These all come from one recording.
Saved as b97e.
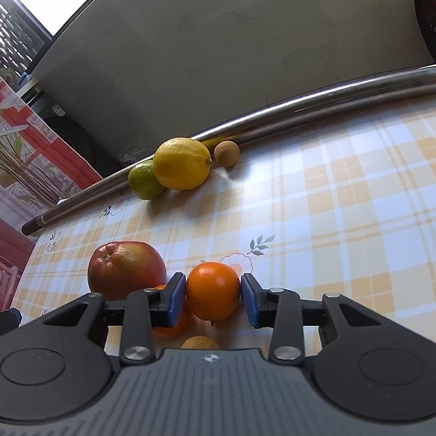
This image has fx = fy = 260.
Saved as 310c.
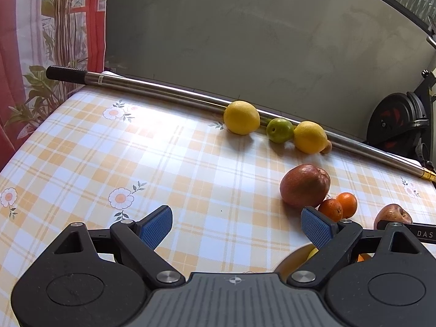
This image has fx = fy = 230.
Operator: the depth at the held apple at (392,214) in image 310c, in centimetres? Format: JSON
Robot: {"answer_cm": 24.5}
